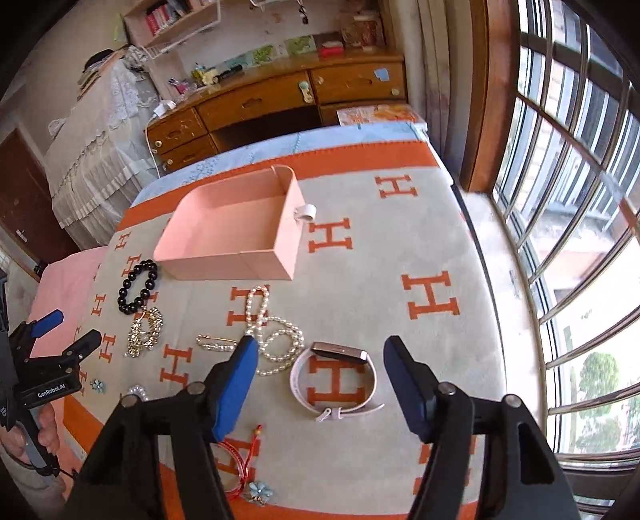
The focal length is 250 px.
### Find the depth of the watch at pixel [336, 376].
183 millimeters

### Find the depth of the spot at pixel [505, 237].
580 millimeters

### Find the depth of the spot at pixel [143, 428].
50 millimeters

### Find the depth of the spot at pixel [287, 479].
144 millimeters

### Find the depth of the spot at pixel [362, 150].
333 millimeters

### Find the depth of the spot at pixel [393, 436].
148 millimeters

